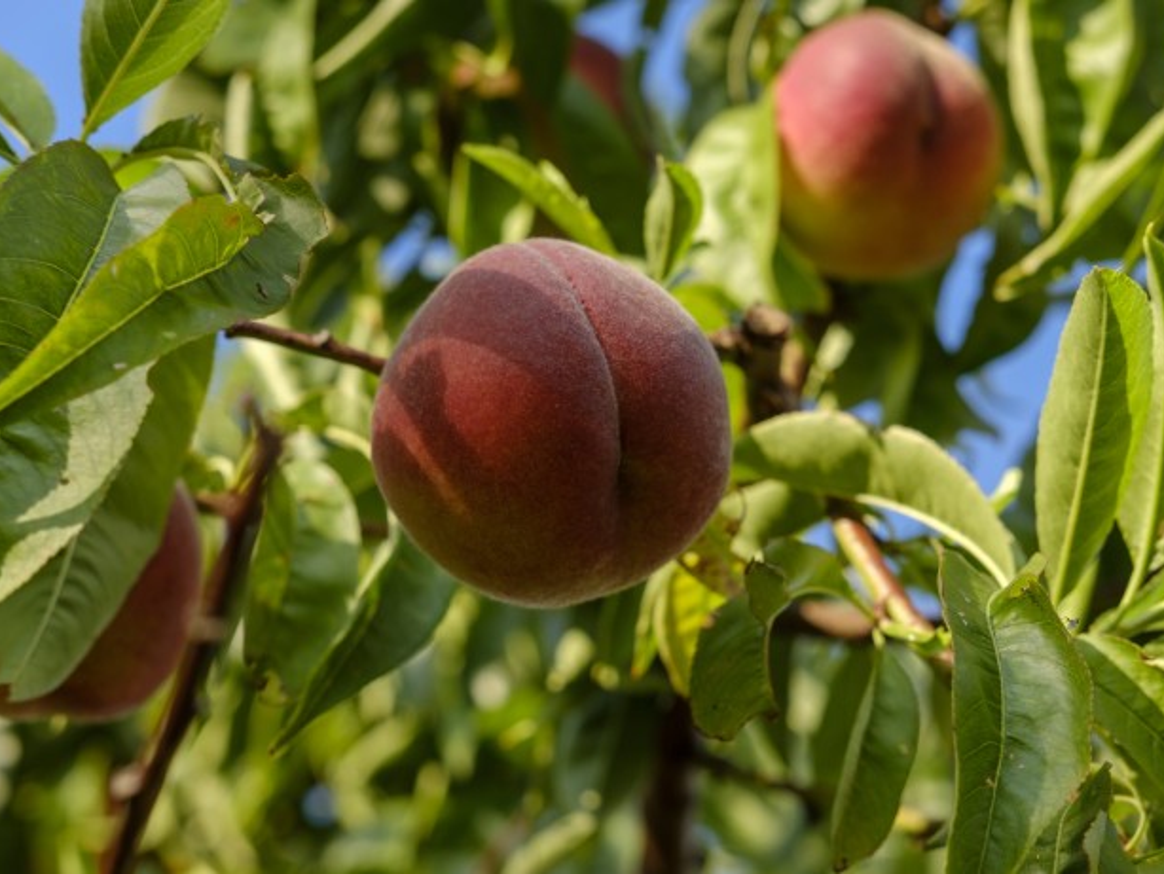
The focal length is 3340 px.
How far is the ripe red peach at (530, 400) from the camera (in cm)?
60.8
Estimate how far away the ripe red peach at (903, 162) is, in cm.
80.4
